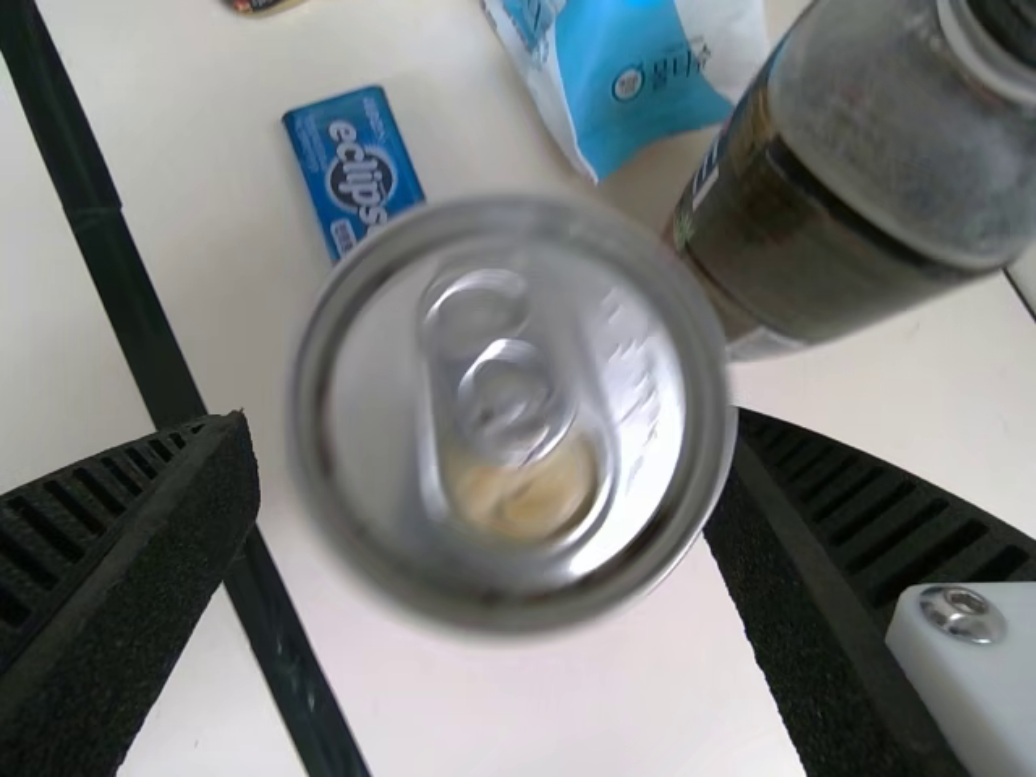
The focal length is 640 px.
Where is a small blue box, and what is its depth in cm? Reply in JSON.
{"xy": [358, 169], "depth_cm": 22.5}
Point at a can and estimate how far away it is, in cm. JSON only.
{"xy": [512, 413], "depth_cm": 9.5}
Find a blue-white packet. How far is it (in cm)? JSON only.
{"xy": [620, 73], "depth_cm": 21.1}
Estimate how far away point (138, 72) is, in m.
0.25
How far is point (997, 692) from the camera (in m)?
0.05
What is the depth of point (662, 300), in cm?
9.9
